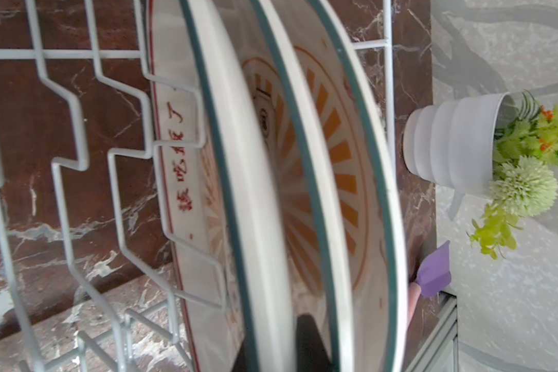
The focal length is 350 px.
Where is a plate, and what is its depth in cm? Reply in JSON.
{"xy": [323, 46], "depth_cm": 10.7}
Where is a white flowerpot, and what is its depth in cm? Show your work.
Position in the image: (450, 130)
Endpoints: (405, 129), (492, 144)
Size in pixels = √((492 − 405)² + (144 − 129)²) = 88 px
Physical size ≈ 11.2 cm
Depth = focal length × physical size / size in pixels = 350 × 11.2 / 88 = 44.5 cm
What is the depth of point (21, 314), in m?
0.182
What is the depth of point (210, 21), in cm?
7.3
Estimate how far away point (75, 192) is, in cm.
20.1
